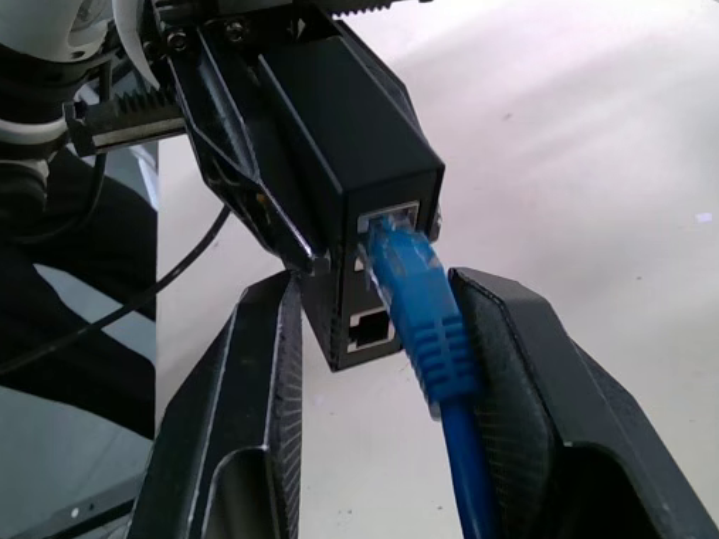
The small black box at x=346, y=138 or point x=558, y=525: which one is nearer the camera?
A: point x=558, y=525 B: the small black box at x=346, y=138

A: point x=558, y=525

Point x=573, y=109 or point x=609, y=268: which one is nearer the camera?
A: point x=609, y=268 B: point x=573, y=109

A: point x=609, y=268

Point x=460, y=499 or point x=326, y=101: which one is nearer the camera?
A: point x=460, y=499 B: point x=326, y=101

A: point x=460, y=499

